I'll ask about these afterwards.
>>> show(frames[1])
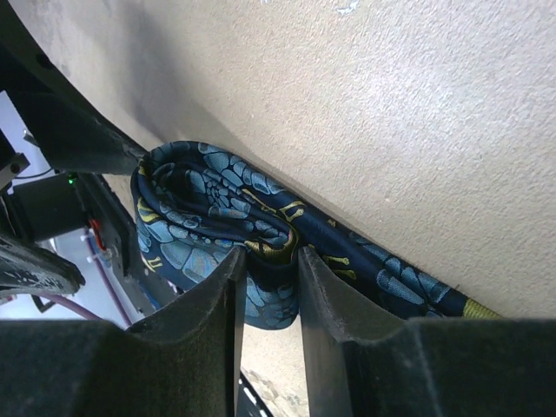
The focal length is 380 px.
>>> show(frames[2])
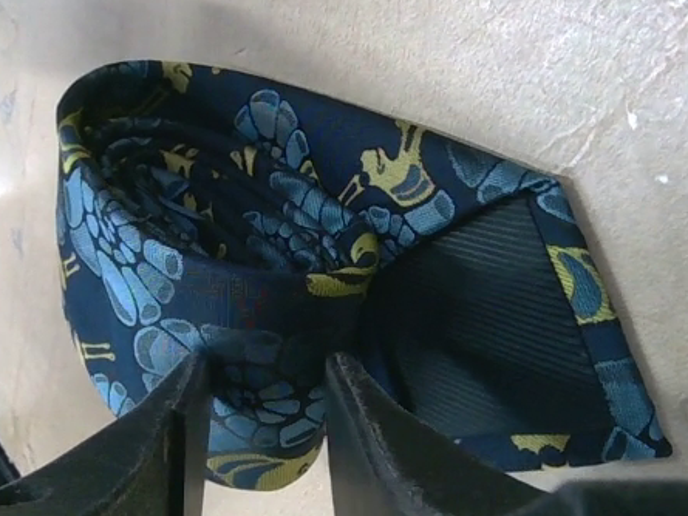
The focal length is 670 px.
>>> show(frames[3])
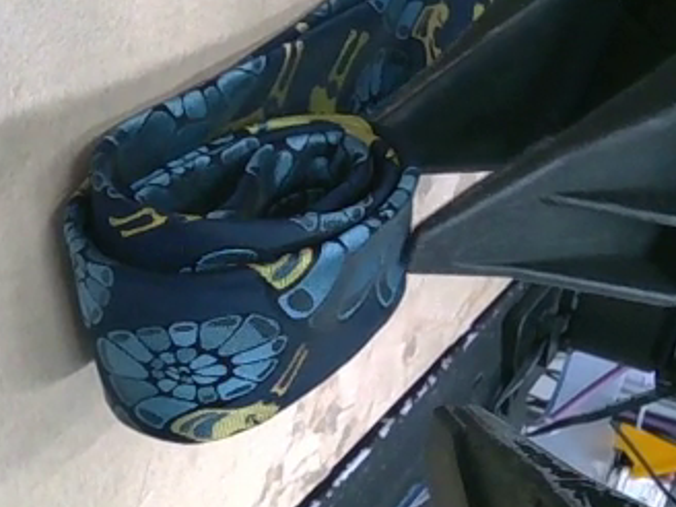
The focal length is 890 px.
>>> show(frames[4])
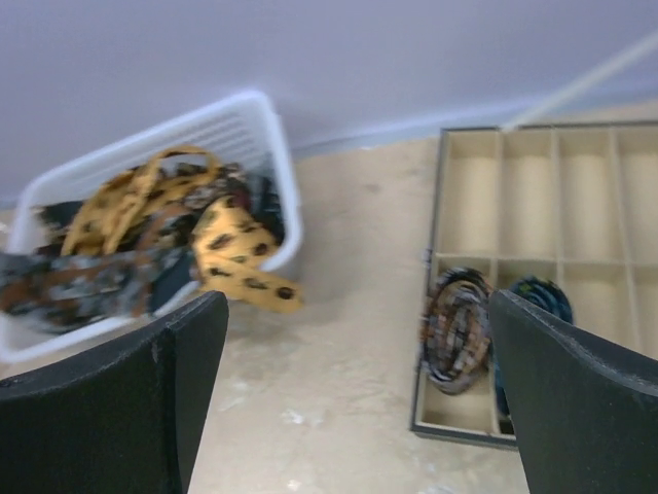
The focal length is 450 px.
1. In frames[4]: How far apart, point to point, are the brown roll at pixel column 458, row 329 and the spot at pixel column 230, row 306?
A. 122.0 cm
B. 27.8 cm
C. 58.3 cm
B
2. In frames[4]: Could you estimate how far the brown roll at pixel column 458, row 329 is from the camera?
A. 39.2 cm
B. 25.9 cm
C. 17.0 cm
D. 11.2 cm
A
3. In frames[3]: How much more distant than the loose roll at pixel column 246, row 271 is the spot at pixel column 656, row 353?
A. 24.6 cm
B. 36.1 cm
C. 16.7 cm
B
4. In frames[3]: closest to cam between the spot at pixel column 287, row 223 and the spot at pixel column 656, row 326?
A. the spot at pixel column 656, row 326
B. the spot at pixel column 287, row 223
B
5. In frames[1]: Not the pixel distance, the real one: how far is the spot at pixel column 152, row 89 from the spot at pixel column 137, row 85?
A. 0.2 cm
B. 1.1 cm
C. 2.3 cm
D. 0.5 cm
C
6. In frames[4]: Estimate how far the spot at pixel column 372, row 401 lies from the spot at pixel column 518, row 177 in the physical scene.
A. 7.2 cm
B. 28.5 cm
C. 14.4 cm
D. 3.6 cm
B
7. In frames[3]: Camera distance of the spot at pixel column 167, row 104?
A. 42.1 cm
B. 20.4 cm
B
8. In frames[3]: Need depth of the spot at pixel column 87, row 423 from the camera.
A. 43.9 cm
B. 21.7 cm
B
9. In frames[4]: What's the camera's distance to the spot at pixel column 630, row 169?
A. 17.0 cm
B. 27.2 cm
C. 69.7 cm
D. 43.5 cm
D
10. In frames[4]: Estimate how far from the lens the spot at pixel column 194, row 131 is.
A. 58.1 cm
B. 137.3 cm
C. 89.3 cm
A
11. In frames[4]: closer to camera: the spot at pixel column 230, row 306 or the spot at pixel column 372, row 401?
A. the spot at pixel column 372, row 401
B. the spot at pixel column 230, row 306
A
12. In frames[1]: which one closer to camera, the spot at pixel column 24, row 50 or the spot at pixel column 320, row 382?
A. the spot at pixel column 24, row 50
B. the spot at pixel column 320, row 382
B
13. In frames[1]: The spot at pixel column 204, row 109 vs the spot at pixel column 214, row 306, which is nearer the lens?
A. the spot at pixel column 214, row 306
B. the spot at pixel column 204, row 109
A
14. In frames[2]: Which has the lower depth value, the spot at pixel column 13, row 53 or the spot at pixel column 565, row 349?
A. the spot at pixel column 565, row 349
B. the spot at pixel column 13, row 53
A
